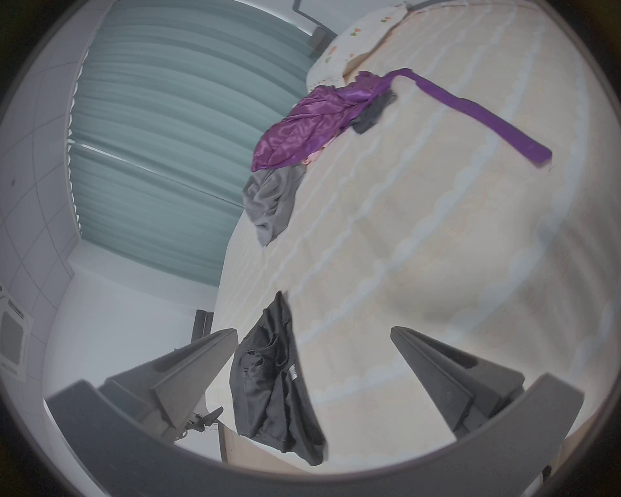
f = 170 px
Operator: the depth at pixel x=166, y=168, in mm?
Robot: 1213
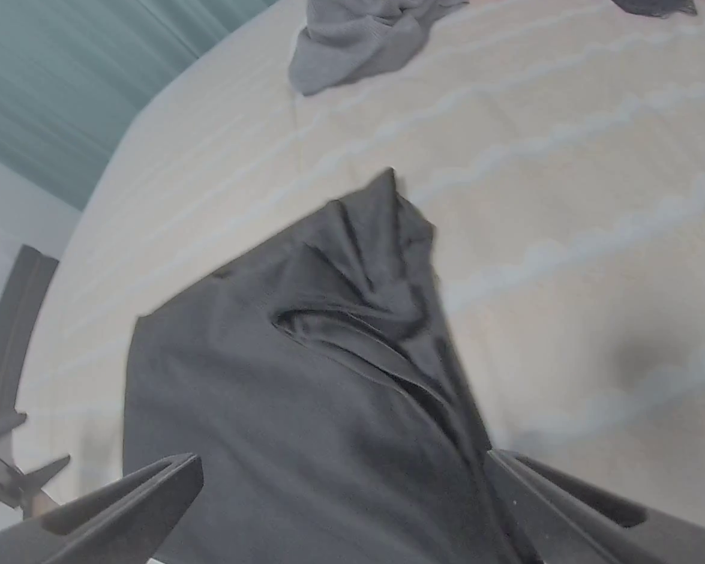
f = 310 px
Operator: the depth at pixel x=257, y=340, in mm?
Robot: 195
